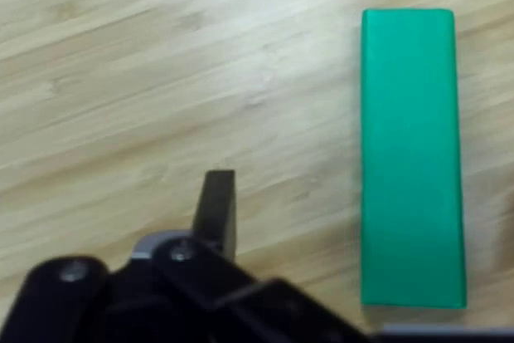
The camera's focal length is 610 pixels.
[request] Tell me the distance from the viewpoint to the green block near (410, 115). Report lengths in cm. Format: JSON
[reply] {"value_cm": 18.4}
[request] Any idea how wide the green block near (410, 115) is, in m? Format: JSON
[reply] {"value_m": 0.029}
